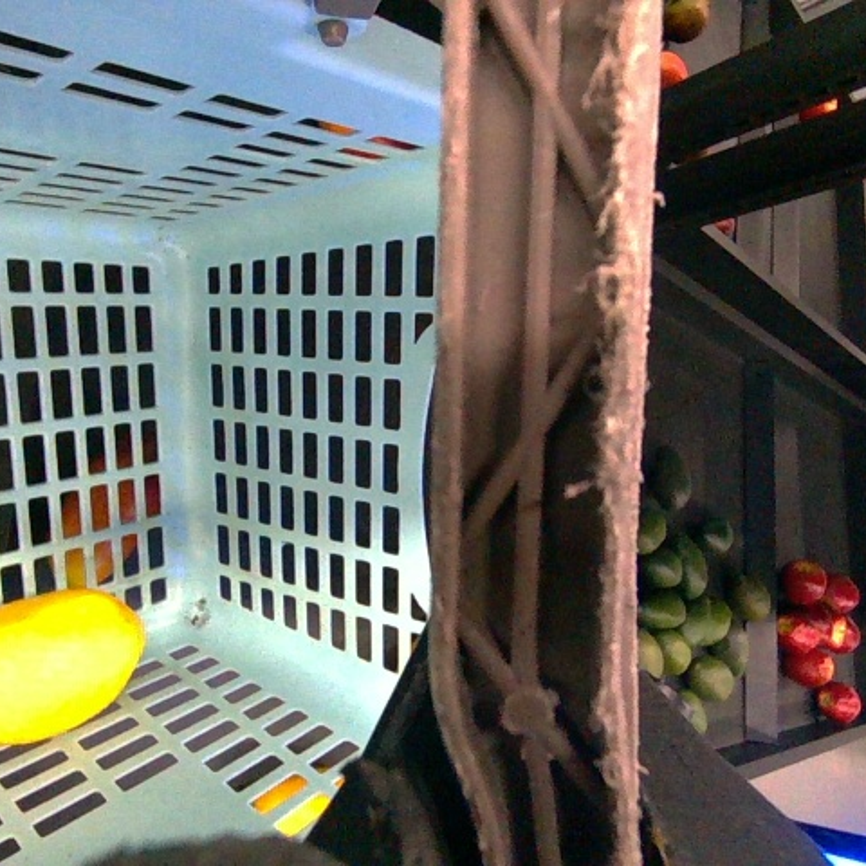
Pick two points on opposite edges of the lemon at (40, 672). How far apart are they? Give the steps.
Real size ≈ 6.0 cm
Edges: (10, 603), (67, 732)
Size in the image = √((67 − 10)² + (732 − 603)²) = 141 px
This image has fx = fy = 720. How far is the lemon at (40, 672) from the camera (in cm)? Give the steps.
Distance from the camera = focal length × real size ÷ size in the image = 720 × 6.0 ÷ 141 = 30.6 cm
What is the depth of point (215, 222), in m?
0.331
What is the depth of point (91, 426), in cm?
34.0
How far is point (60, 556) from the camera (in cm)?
33.7
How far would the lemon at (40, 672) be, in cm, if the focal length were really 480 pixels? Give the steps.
Distance from the camera = focal length × real size ÷ size in the image = 480 × 6.0 ÷ 141 = 20.4 cm
